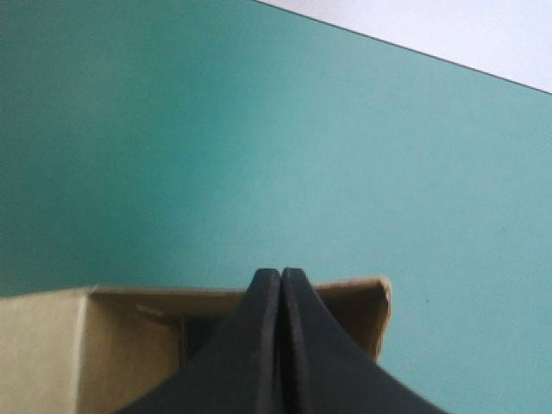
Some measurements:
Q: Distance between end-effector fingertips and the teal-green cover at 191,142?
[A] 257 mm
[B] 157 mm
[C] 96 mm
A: A
